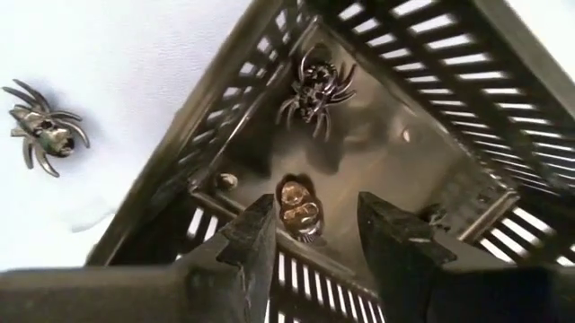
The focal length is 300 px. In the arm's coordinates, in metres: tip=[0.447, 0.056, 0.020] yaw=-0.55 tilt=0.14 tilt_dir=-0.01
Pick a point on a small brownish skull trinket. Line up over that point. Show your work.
Small brownish skull trinket: pixel (298, 211)
Where the gripper would land: (305, 193)
Offset right in the image ≈ -0.003 m
Offset up in the image ≈ -0.008 m
Image right, in the arm's axes = (cos(yaw), sin(yaw)) = (cos(-0.55), sin(-0.55)) = (0.853, -0.523)
Image up, in the arm's axes = (-sin(yaw), cos(yaw)) = (0.523, 0.853)
Move = offset right · image right + offset up · image up = -0.003 · (0.853, -0.523) + (-0.008) · (0.523, 0.853) = (-0.007, -0.005) m
New position = tip + move = (0.447, 0.056) + (-0.007, -0.005) = (0.440, 0.051) m
Distance to move = √((-0.007)² + (-0.005)²) = 0.009 m
Lined up before moving (within 0.02 m)? 0.009 < 0.02, so yes
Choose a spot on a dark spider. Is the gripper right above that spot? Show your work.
Dark spider: pixel (316, 86)
Where the gripper would land: (305, 193)
Offset right in the image ≈ 0.002 m
Offset up in the image ≈ 0.044 m
Image right, in the arm's axes = (cos(yaw), sin(yaw)) = (cos(-0.55), sin(-0.55)) = (0.853, -0.523)
Image up, in the arm's axes = (-sin(yaw), cos(yaw)) = (0.523, 0.853)
Move = offset right · image right + offset up · image up = 0.002 · (0.853, -0.523) + 0.044 · (0.523, 0.853) = (0.025, 0.036) m
New position = tip + move = (0.447, 0.056) + (0.025, 0.036) = (0.472, 0.092) m
Distance to move = √(0.025² + 0.036²) = 0.044 m
Lined up (within 0.02 m)? 0.044 ≥ 0.02, so no
